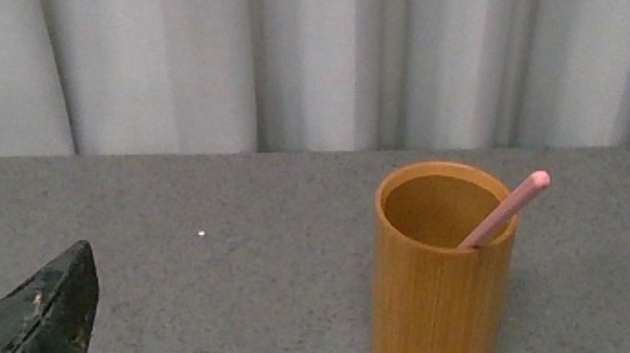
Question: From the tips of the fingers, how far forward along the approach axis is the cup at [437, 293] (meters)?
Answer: 0.216 meters.

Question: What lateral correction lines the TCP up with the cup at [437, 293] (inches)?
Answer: Right by 2.2 inches.

